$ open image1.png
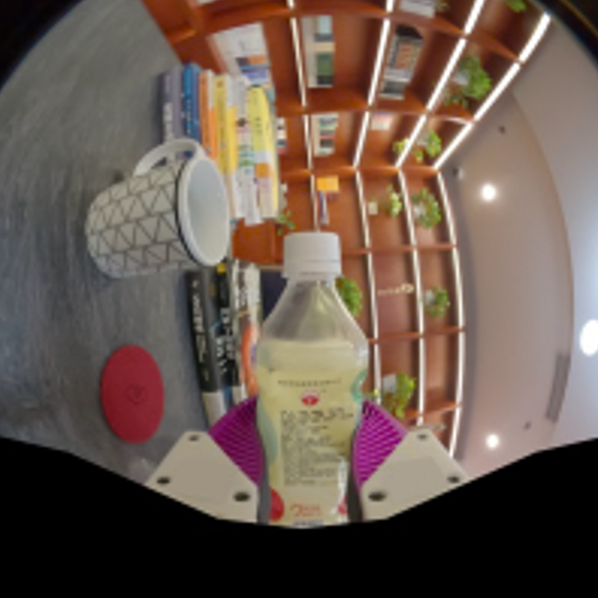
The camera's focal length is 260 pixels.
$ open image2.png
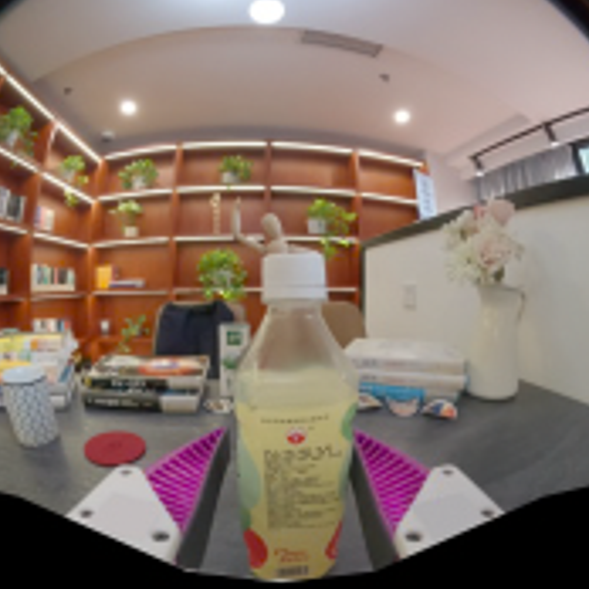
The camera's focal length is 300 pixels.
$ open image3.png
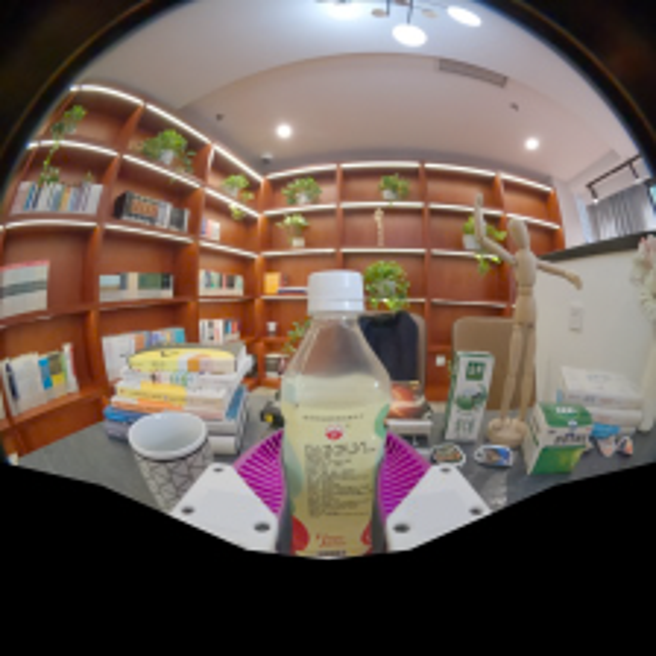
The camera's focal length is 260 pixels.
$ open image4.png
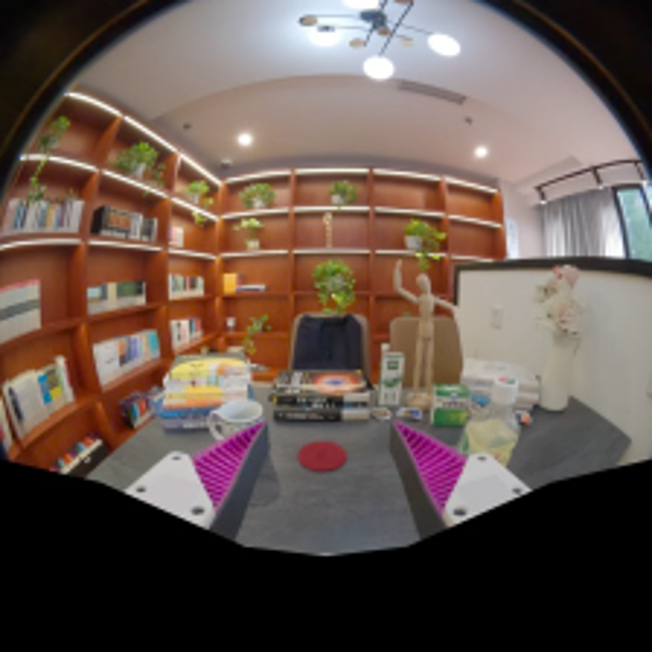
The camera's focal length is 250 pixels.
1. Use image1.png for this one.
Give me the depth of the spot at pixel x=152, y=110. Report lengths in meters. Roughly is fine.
0.2 m.
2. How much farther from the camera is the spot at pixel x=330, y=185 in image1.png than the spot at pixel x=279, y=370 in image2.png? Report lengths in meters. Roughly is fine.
2.2 m.
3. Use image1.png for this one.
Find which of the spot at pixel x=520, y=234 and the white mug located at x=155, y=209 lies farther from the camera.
The spot at pixel x=520, y=234.
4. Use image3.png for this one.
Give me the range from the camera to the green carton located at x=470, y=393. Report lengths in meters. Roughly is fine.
0.3 m.
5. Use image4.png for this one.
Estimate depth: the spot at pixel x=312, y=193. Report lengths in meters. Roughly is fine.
2.4 m.
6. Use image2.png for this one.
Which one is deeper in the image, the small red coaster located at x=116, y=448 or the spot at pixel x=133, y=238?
The spot at pixel x=133, y=238.
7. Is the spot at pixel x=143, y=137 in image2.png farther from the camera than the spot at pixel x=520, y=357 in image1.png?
Yes.
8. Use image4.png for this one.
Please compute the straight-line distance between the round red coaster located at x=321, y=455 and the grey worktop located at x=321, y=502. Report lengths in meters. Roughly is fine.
0.1 m.
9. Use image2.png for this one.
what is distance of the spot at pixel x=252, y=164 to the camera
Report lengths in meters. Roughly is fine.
2.5 m.
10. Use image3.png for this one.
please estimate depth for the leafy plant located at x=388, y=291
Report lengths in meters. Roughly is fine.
2.1 m.
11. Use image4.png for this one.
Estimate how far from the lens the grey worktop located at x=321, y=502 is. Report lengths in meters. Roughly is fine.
0.3 m.
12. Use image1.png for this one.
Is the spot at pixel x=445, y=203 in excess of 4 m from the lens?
No.
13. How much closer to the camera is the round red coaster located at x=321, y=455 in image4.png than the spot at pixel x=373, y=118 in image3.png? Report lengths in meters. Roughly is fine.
1.1 m.
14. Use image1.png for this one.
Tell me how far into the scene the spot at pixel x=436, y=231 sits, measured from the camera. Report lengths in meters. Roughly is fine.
2.3 m.
